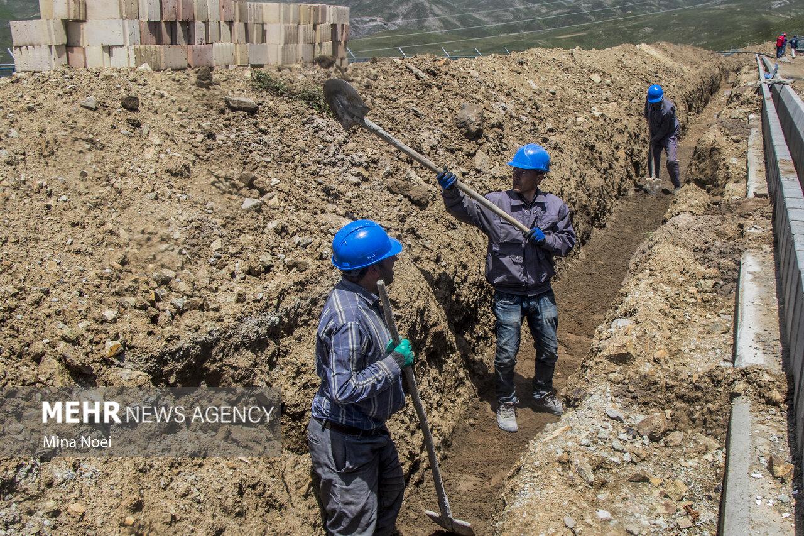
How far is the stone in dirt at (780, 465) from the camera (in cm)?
281.1
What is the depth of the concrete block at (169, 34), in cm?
594.9
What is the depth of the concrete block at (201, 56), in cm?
608.2
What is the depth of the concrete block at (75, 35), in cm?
560.9
